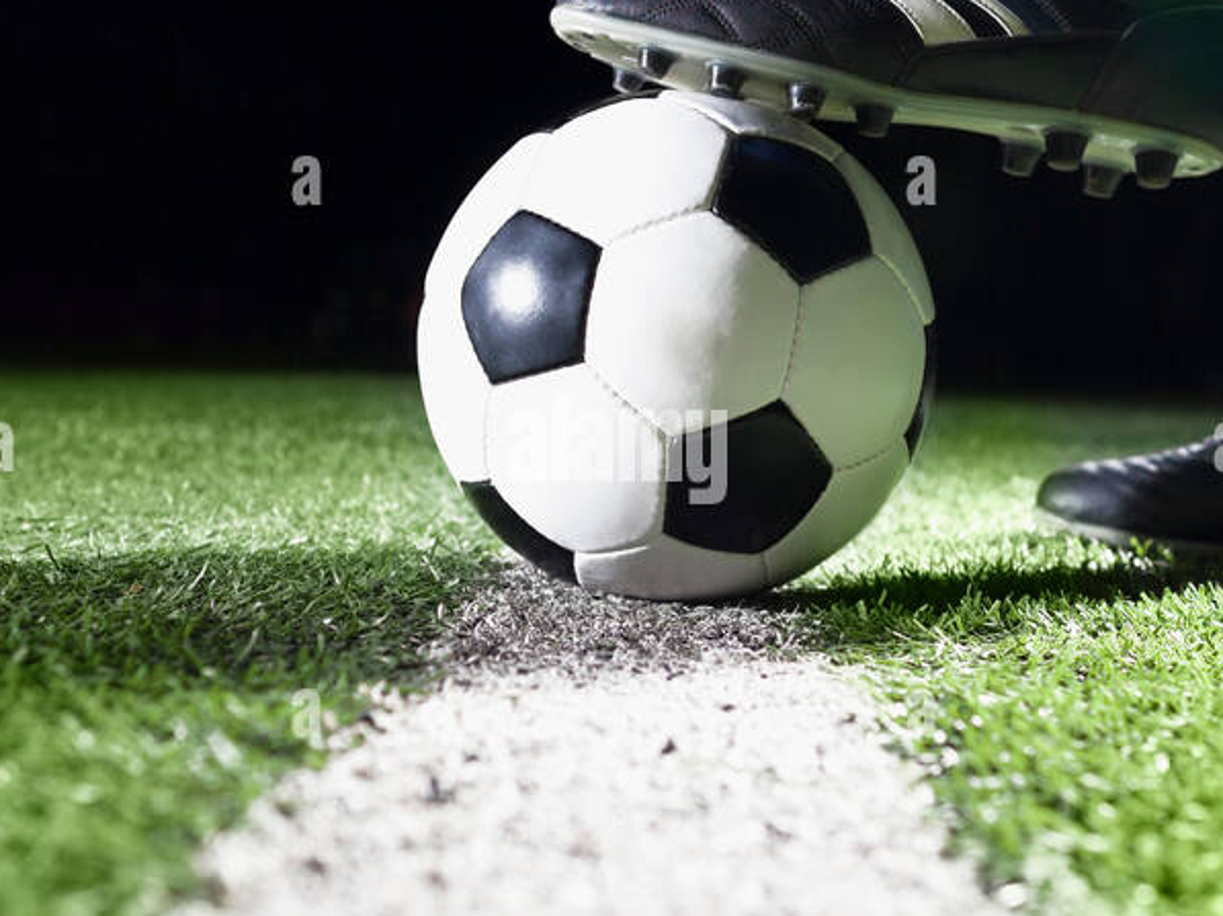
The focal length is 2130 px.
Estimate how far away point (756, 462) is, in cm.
85.8
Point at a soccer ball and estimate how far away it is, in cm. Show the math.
Location: (677, 347)
Endpoints: (420, 363), (926, 330)
Size in the image = √((926 − 420)² + (363 − 330)²) = 507 px
Physical size ≈ 20.7 cm
Distance = focal length × physical size ÷ size in the image = 2130 × 20.7 ÷ 507 = 87.0 cm
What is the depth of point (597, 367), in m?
0.855
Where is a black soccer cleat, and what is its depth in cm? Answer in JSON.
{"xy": [953, 19], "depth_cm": 92.4}
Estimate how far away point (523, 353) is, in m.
0.870
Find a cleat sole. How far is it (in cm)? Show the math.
Location: (894, 105)
Endpoints: (554, 29), (1213, 169)
Size in the image = √((1213 − 554)² + (169 − 29)²) = 674 px
Physical size ≈ 29.4 cm
Distance = focal length × physical size ÷ size in the image = 2130 × 29.4 ÷ 674 = 92.9 cm
